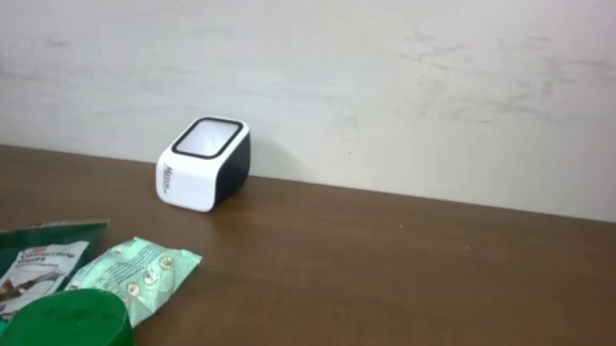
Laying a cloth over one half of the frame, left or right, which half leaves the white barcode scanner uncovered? Right
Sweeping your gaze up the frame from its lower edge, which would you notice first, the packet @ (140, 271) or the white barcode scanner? The packet
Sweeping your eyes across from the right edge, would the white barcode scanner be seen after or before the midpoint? After
